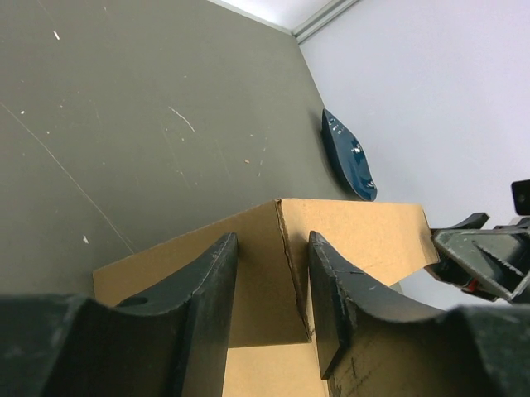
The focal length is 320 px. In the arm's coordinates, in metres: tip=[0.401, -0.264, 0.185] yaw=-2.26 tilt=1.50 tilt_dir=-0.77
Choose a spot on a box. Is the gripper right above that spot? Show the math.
Box: at (383, 237)
Where the gripper would land: (271, 240)
Gap right in the picture ≈ 0.110 m
Gap up in the picture ≈ 0.040 m
Picture right, in the arm's axes = (cos(yaw), sin(yaw)) = (cos(-2.26), sin(-2.26)) = (-0.636, -0.772)
Picture up, in the arm's axes = (-sin(yaw), cos(yaw)) = (0.772, -0.636)
Move = gap right × picture right + gap up × picture up = 0.110 × (-0.636, -0.772) + 0.040 × (0.772, -0.636) = (-0.039, -0.110) m
New position = tip + move = (0.401, -0.264) + (-0.039, -0.110) = (0.362, -0.374) m
Distance to move = √((-0.039)² + (-0.110)²) = 0.117 m
Lined up (within 0.02 m)? 0.117 ≥ 0.02, so no
